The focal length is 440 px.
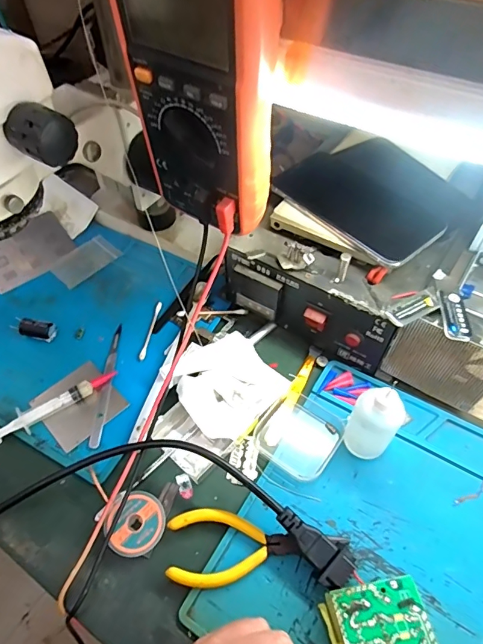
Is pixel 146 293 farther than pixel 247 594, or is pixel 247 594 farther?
pixel 146 293

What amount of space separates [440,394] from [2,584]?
1.058 metres

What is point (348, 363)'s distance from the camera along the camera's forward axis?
41.0cm

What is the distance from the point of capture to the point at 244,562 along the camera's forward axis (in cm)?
30.7

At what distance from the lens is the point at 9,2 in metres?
0.749

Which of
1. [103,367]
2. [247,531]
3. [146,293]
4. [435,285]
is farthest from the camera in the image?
[146,293]

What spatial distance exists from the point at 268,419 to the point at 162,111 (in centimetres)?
24.9

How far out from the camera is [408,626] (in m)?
0.270

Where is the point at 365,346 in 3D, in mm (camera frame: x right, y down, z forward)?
(106, 22, 382)

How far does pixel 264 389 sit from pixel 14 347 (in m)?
0.252

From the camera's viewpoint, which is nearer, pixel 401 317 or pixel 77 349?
pixel 401 317

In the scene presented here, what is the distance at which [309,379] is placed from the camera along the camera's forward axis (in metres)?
0.405

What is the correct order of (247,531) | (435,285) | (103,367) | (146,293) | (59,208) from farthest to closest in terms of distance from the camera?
(59,208) > (146,293) > (103,367) > (435,285) > (247,531)

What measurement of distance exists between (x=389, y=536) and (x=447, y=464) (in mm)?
78

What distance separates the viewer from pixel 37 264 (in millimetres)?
494

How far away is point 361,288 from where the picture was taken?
1.184ft

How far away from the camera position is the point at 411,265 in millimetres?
374

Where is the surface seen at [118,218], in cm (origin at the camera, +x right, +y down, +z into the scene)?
(-15.0, -12.3, 53.2)

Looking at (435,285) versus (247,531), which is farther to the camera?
(435,285)

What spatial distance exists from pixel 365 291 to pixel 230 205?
133 millimetres

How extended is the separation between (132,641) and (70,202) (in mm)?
450

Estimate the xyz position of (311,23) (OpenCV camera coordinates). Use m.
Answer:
(0.039, -0.167, 0.260)

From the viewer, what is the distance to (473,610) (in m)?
0.294
